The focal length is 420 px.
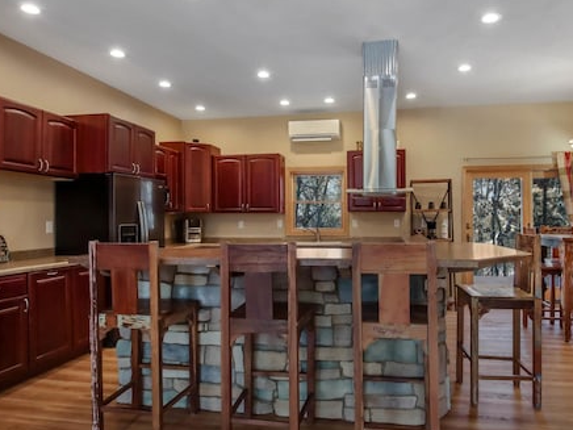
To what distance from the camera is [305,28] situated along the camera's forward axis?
349cm

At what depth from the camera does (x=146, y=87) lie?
5.17 metres

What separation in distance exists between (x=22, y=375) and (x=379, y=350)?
2618mm

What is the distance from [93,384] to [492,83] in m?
4.87

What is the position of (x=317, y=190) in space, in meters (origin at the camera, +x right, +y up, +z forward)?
(0.48, 0.37, 6.27)

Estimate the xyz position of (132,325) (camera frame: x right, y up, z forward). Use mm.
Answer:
(-802, -581, 2252)

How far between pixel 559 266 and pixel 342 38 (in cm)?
335

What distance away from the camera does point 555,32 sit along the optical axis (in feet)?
11.2

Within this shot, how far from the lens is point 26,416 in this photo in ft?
8.87

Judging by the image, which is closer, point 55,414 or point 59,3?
point 55,414

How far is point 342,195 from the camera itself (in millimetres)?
6113

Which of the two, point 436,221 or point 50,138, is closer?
point 50,138

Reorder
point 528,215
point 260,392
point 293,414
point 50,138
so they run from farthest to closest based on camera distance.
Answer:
point 528,215, point 50,138, point 260,392, point 293,414

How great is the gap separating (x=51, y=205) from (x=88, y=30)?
168cm

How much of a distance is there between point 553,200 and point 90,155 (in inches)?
224

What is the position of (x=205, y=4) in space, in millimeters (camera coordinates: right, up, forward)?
(-588, 1556, 3170)

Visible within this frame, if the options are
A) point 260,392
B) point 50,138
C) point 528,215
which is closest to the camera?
point 260,392

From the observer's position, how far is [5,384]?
3.13 meters

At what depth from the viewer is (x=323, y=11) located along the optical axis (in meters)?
3.20

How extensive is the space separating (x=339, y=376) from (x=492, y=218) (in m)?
4.22

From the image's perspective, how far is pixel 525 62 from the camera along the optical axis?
13.4 feet

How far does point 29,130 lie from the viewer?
3617mm

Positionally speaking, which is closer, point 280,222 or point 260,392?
point 260,392
